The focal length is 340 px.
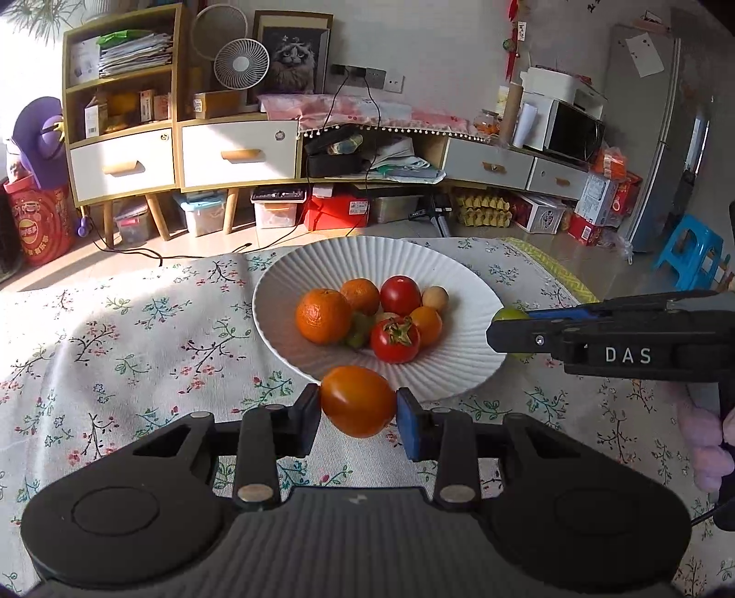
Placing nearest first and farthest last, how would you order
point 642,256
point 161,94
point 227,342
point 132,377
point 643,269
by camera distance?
point 132,377 → point 227,342 → point 161,94 → point 643,269 → point 642,256

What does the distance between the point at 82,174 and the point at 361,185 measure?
3.142 feet

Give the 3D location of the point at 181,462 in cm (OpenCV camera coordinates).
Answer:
(-4.0, 3.4, 6.6)

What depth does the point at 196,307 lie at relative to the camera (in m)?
0.296

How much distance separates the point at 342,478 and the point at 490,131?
4.852ft

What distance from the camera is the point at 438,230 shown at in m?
1.252

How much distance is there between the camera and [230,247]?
104.3 cm

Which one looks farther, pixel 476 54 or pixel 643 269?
pixel 643 269

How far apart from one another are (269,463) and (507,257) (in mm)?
452

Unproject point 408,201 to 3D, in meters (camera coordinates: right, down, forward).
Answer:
(0.195, -0.440, 1.266)

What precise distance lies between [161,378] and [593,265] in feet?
5.795

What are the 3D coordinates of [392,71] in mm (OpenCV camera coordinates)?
(143, -984, 1126)

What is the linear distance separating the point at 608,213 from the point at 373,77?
4.608 ft

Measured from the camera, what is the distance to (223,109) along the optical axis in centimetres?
84.6

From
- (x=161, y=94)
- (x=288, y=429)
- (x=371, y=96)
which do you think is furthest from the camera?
(x=371, y=96)

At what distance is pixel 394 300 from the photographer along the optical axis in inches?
11.29

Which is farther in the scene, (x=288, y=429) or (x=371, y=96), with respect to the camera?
(x=371, y=96)

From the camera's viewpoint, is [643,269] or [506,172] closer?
[506,172]

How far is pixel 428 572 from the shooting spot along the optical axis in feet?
0.133

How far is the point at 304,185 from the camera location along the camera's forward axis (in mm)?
1109

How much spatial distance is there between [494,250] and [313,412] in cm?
41.3

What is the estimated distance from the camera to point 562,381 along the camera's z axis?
10.56 inches

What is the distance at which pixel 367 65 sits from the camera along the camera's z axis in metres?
1.085
